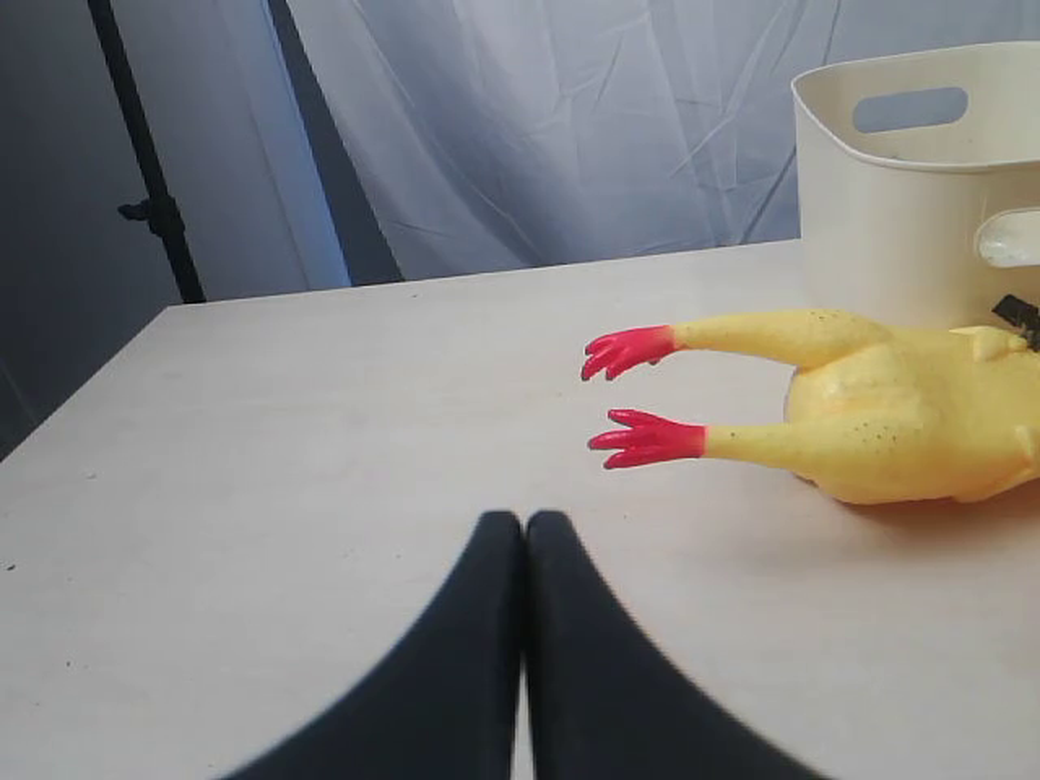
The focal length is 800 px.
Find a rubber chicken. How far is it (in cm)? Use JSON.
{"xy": [878, 426], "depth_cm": 33.5}
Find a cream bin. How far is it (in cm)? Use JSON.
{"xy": [884, 210], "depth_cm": 39.1}
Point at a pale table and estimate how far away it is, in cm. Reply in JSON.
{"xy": [327, 473], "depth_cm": 48.0}
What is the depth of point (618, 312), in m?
0.604
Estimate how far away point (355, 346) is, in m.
0.623
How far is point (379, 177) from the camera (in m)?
0.960
